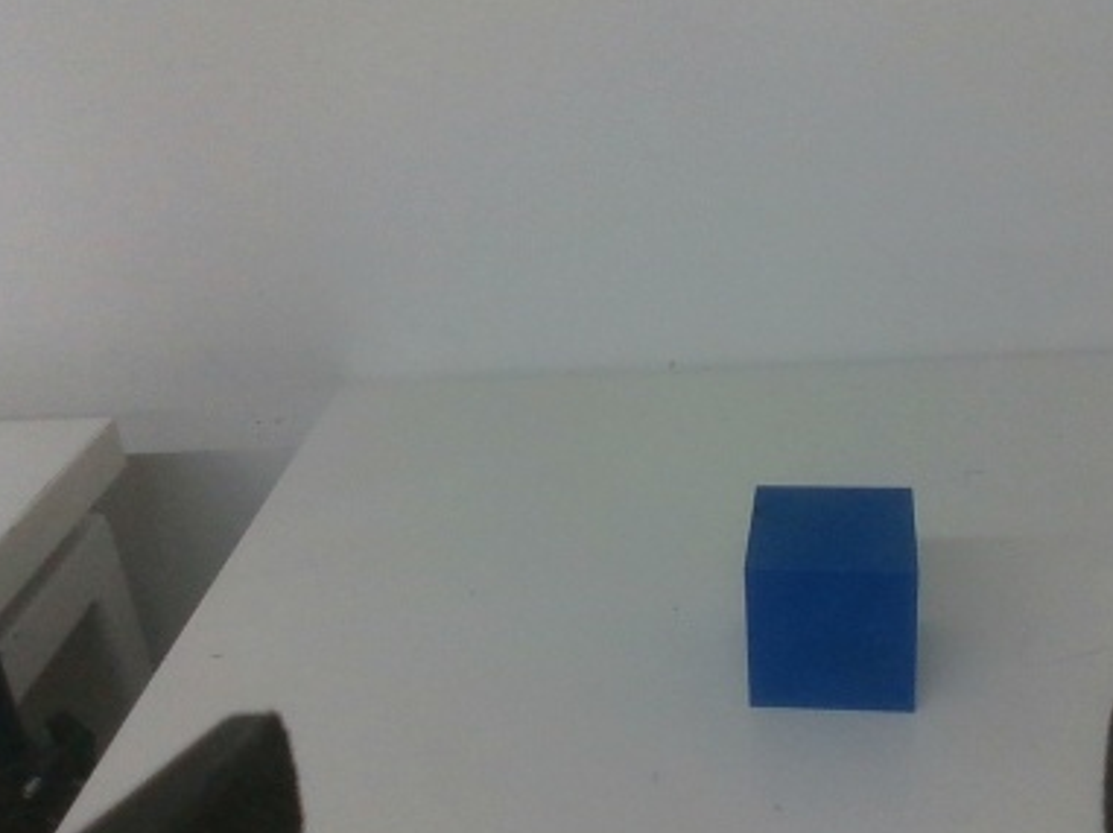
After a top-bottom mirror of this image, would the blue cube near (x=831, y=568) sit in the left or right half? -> Right
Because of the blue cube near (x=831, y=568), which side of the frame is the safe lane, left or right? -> Left
